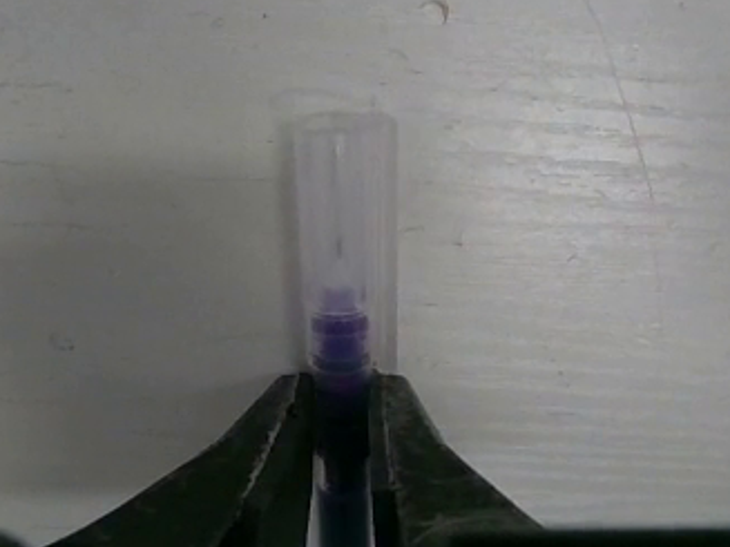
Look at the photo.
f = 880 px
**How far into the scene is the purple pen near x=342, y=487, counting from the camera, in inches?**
6.0 in

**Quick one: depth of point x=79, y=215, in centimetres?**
13.3 cm

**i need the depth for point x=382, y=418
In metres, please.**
0.118 m

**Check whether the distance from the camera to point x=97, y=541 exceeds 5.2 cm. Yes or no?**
Yes

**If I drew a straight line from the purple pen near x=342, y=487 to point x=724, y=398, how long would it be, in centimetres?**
6.9 cm

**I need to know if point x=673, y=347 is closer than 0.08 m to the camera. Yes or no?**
No

